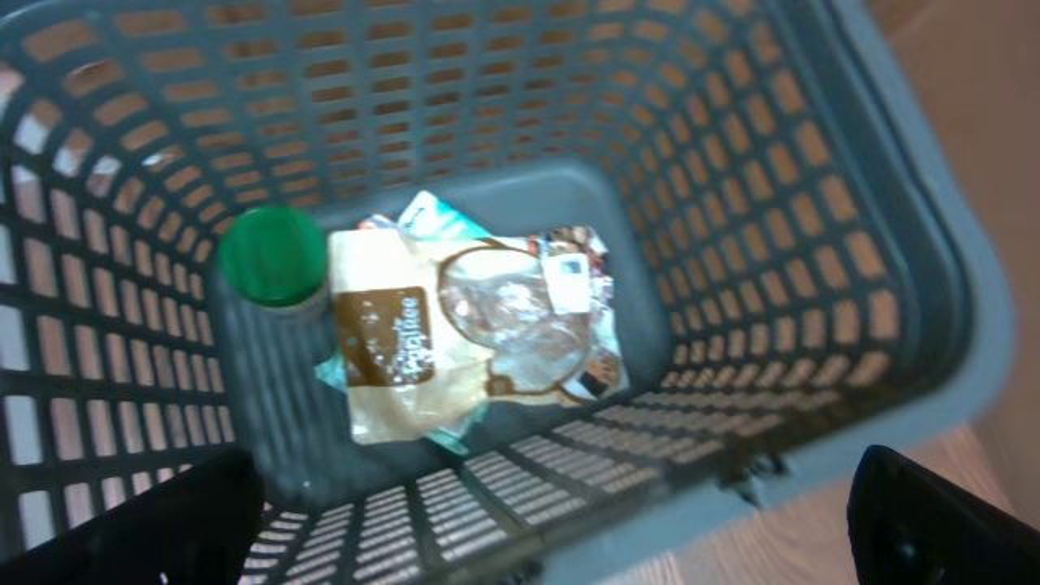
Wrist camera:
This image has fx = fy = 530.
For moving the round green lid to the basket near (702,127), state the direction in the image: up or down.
up

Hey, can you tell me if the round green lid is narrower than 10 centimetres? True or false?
true

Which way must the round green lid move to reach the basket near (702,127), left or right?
right

